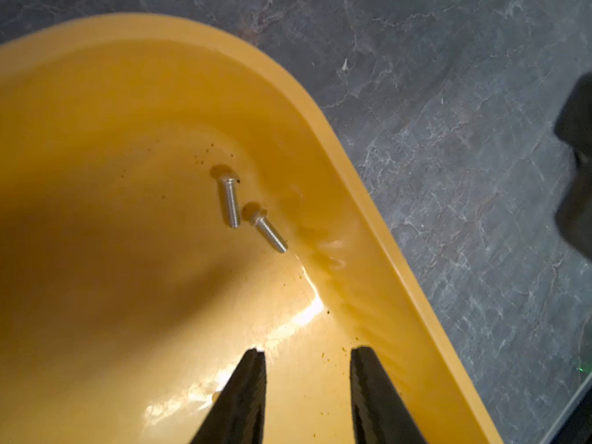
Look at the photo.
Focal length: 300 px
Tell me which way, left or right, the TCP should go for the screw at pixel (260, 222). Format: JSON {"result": "left"}
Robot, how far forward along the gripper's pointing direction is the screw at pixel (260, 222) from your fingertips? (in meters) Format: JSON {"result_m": 0.060}
